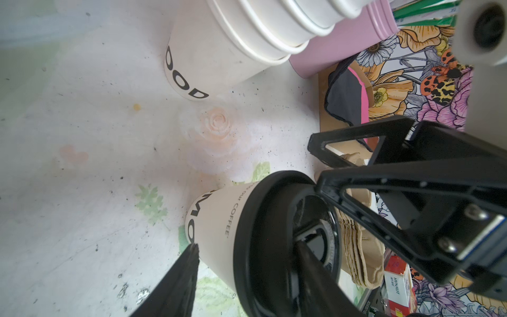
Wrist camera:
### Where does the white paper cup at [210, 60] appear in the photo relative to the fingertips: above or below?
above

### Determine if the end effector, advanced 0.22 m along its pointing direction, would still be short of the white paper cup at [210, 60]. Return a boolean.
false

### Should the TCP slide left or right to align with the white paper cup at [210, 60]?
left

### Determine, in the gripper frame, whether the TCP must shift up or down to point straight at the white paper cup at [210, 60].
up

